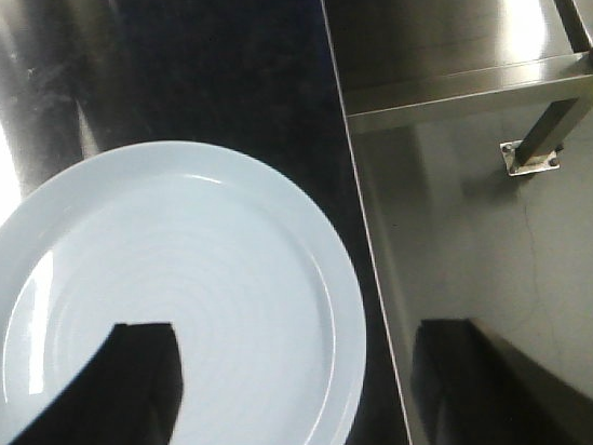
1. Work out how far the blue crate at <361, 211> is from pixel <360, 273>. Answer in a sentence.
I don't see a blue crate.
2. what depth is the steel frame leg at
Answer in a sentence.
It's roughly 954 mm from the lens.
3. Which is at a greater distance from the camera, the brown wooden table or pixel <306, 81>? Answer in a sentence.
I can't spot any brown wooden table.
